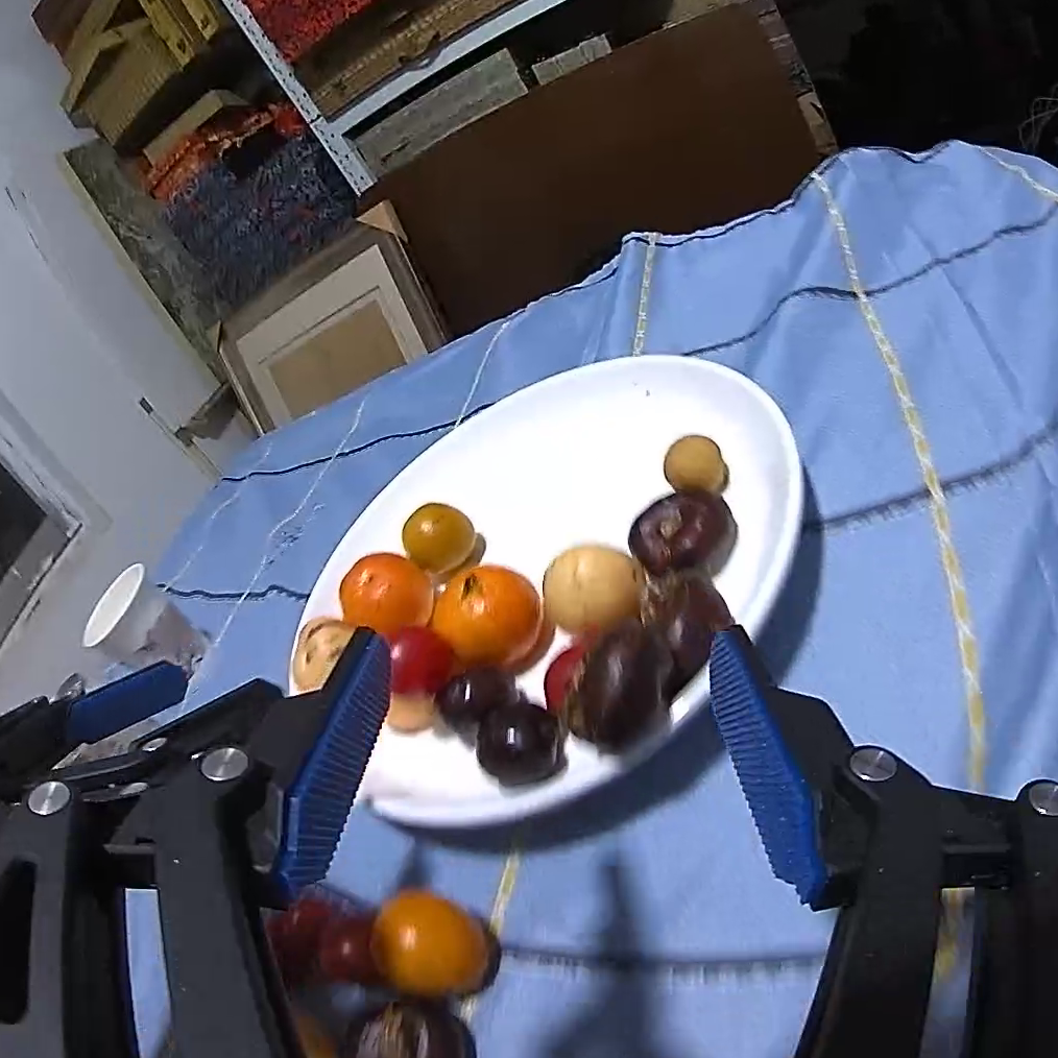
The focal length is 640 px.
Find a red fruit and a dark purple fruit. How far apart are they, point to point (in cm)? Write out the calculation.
Red fruit: pixel (424, 660), depth: about 23.1 cm
Dark purple fruit: pixel (684, 529), depth: about 24.2 cm
Difference across the image: about 11.0 cm
Depth difference = 24.2 - 23.1 = 1.1 cm
Straight-line distance = sqrt(difference across the image^2 + depth difference^2) = sqrt(11.0^2 + 1.1^2) = 11.1 cm
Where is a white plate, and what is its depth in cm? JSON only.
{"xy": [557, 467], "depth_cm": 35.3}
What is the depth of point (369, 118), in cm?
117.5
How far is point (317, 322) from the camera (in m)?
1.386
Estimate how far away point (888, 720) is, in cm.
17.2
